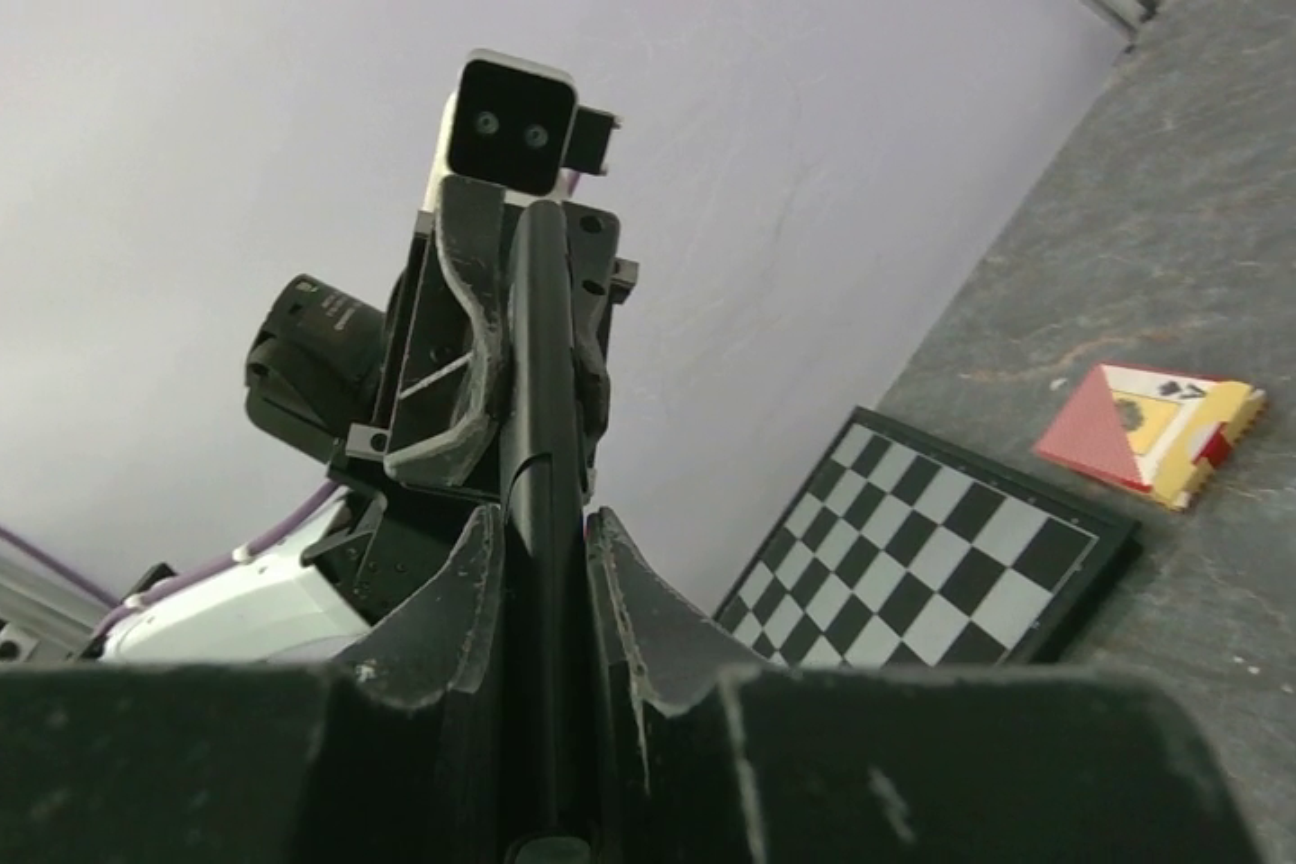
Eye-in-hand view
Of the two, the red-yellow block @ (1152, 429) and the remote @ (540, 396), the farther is the red-yellow block.
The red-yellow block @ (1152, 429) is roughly 3 inches across.
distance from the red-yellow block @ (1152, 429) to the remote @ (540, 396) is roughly 15 inches
